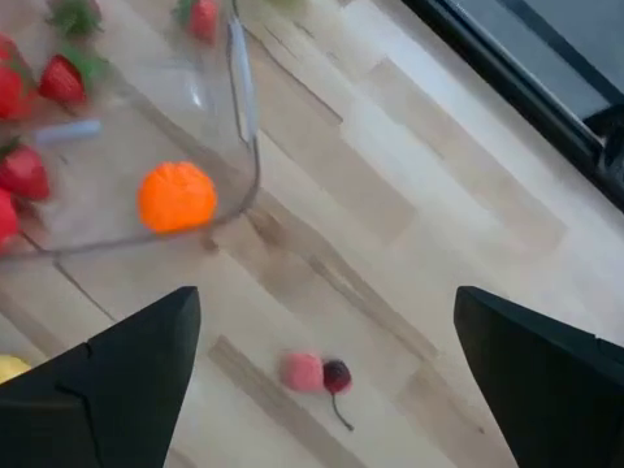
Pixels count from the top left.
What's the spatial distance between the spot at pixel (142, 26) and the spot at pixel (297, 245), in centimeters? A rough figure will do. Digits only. 21
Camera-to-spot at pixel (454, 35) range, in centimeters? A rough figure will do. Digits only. 38
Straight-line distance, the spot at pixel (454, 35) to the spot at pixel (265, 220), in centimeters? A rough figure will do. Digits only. 24
